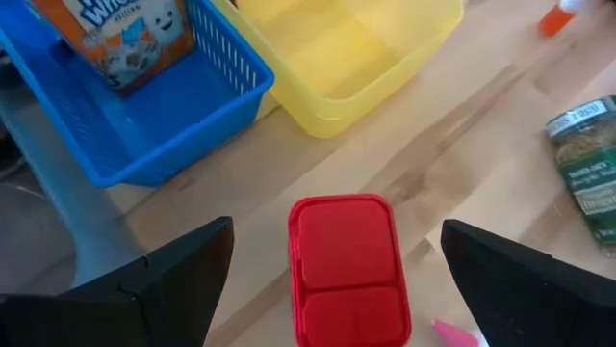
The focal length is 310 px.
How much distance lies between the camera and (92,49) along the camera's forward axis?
186 mm

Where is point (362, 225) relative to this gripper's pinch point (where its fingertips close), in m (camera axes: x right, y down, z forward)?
(0.012, 0.001, 0.023)

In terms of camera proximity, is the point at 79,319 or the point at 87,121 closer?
the point at 79,319

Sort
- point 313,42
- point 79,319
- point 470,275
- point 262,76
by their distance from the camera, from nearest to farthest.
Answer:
point 79,319
point 470,275
point 262,76
point 313,42

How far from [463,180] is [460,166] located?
0.01 meters

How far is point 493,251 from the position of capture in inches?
3.18

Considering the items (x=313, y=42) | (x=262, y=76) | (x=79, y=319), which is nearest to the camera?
(x=79, y=319)

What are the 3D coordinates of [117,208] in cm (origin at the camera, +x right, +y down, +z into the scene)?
(-12.7, 2.1, 20.4)

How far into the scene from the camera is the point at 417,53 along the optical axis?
0.629 ft

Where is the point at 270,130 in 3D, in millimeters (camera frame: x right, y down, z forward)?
(-30, -35, 235)

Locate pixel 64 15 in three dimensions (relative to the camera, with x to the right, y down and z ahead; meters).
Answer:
(-0.130, -0.085, 0.162)

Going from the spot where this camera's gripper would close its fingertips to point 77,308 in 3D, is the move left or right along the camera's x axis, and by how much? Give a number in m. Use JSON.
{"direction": "left", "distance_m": 0.044}

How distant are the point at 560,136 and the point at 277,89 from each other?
217 millimetres

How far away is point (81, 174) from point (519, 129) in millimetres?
334

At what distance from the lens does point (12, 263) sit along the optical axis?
7.55 inches

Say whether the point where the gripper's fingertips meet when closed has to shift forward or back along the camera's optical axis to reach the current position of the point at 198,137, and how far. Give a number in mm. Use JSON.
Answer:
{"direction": "forward", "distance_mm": 73}

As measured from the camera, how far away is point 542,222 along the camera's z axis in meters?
0.23

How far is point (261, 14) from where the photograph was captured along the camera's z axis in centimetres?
27.6

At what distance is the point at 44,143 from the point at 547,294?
28.5 cm

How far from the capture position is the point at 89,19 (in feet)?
0.57

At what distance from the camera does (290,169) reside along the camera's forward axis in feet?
0.74

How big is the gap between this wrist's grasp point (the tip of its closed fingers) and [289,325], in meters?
0.11

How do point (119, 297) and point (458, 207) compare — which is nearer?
point (119, 297)

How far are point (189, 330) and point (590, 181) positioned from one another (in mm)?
272

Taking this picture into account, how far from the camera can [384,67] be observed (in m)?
0.27

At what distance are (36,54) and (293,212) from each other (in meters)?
0.20
